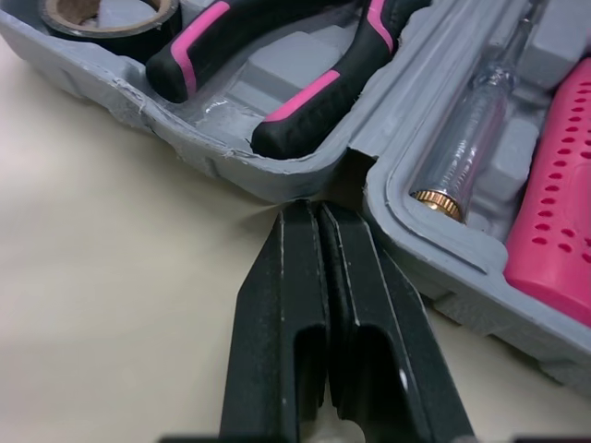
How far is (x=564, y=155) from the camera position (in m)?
0.096

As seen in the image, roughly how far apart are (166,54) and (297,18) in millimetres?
55

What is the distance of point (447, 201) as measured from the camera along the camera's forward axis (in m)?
0.088

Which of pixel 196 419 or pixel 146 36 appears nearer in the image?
pixel 196 419

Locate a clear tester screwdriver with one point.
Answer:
(467, 148)

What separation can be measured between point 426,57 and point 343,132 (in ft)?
0.139

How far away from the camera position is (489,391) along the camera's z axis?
8.2 cm

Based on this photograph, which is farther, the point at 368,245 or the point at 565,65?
the point at 565,65

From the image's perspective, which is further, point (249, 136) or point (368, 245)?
point (249, 136)

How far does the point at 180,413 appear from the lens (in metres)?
0.079

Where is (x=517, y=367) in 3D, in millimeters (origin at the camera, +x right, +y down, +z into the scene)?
(53, 36, 86)

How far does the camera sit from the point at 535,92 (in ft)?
0.405

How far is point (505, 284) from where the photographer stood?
7.1 centimetres

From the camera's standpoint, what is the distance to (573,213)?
82 mm

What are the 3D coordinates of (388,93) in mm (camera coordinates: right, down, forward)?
(24, -33, 94)

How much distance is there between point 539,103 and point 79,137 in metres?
0.151

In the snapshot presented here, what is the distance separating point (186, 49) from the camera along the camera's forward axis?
96mm

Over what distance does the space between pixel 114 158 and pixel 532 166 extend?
123 mm
